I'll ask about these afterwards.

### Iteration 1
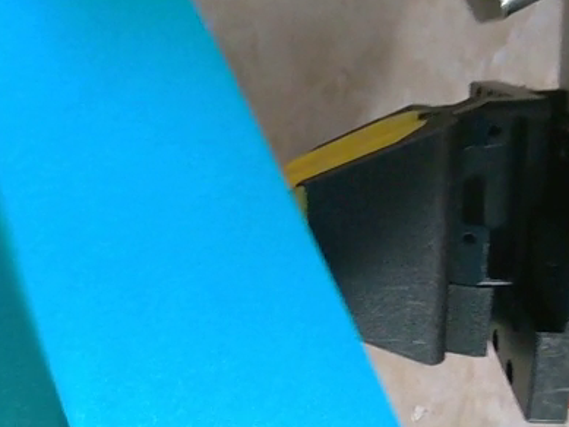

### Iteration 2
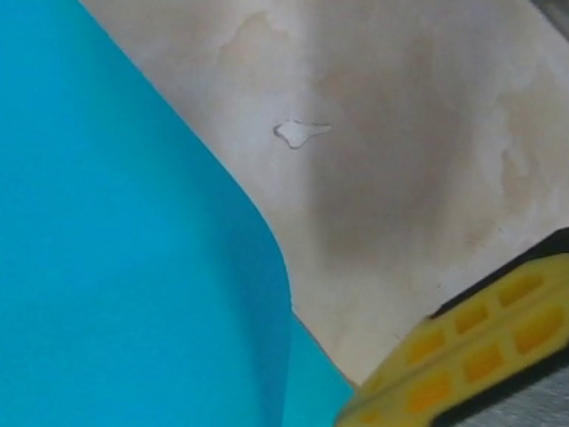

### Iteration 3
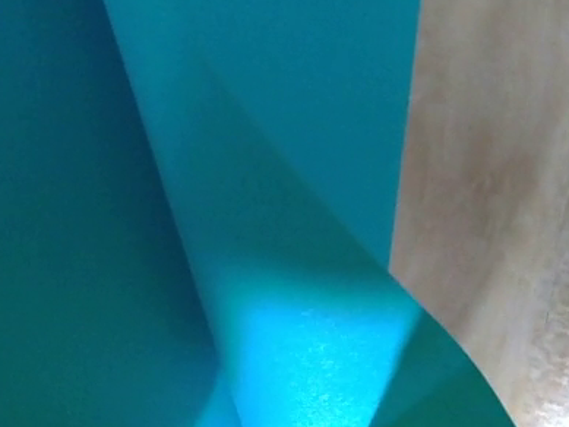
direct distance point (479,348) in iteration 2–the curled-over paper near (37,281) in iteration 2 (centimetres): 8.8
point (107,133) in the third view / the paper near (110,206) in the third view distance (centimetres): 1.0
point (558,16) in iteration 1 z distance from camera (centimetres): 35.9
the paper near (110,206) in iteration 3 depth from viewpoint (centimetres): 7.8
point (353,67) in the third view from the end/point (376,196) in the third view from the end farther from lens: point (353,67) in the third view from the end
